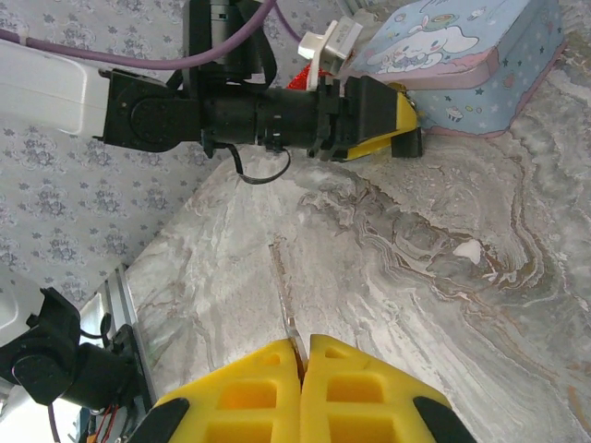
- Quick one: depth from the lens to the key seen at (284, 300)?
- Roughly 35.8 cm.
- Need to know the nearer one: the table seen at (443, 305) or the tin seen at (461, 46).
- The table.
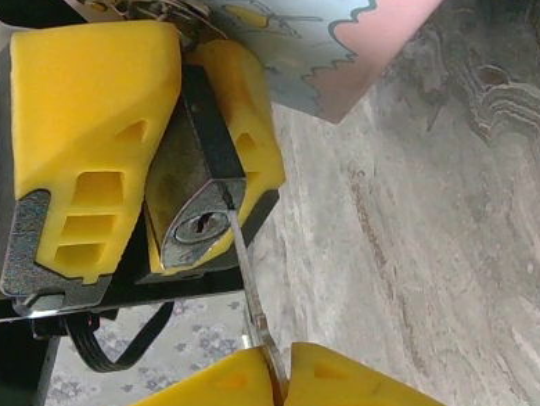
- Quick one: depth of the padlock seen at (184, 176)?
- Roughly 10.5 cm.
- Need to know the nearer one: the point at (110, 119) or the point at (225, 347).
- The point at (110, 119).
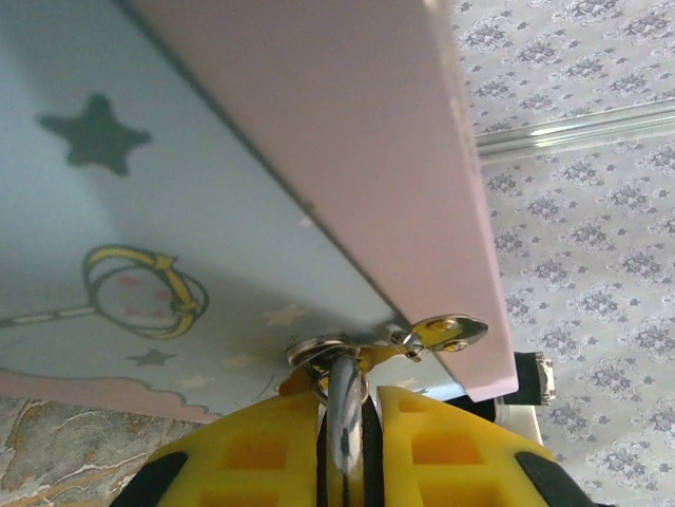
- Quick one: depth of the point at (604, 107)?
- Roughly 69.2 cm.
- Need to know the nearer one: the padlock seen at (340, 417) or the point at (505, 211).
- The padlock seen at (340, 417).
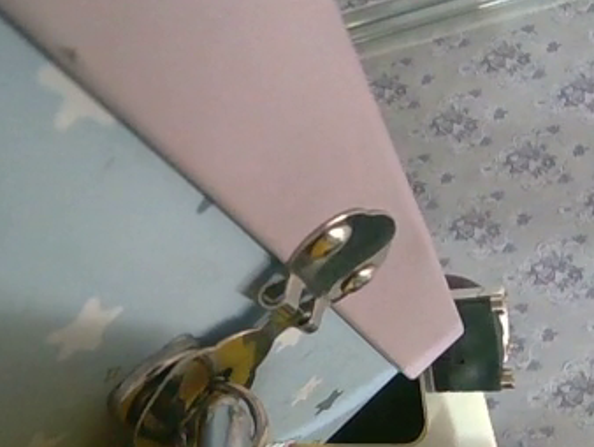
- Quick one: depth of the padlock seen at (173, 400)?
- Roughly 7.7 cm.
